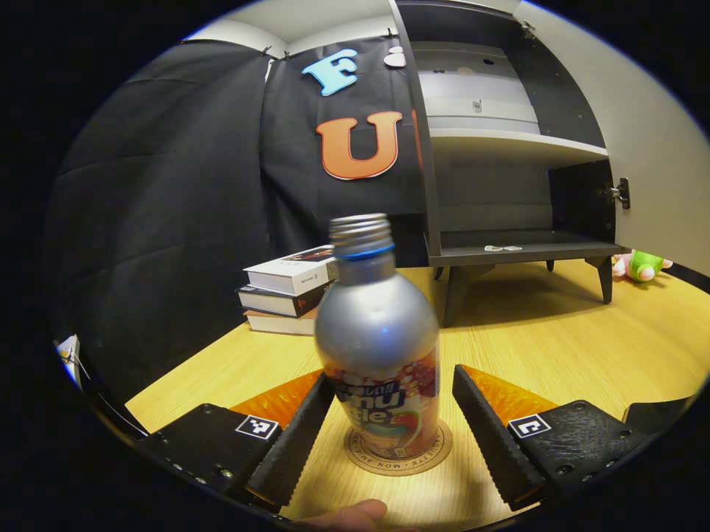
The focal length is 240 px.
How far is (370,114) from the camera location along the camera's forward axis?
2.228ft

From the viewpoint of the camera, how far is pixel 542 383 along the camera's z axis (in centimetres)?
16.8

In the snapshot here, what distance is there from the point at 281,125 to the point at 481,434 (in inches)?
42.11

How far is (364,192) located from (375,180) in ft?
0.184

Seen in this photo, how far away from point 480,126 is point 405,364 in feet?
2.157

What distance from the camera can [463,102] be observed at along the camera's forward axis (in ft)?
1.448

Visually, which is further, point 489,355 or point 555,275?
point 555,275

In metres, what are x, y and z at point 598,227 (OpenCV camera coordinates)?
(0.444, -0.087, 0.255)

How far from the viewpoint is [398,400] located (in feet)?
0.325

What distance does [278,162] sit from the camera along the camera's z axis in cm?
79.2

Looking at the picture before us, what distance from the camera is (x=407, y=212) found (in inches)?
27.38

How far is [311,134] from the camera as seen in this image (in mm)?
745

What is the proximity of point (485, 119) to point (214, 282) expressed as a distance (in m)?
0.980

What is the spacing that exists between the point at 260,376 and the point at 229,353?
0.105m

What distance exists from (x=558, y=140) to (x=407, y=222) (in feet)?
1.712

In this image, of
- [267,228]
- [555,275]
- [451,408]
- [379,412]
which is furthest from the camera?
[267,228]

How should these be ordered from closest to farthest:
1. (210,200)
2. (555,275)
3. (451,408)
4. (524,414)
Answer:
1. (524,414)
2. (451,408)
3. (555,275)
4. (210,200)

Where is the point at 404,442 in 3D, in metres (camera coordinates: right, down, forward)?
(0.025, 0.131, 0.111)

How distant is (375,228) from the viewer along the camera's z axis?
0.099 meters

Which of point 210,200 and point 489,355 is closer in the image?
point 489,355

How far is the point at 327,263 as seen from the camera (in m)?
0.423

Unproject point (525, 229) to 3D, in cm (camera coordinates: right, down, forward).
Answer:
(39.9, -10.2, 44.8)

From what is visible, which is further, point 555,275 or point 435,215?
point 555,275
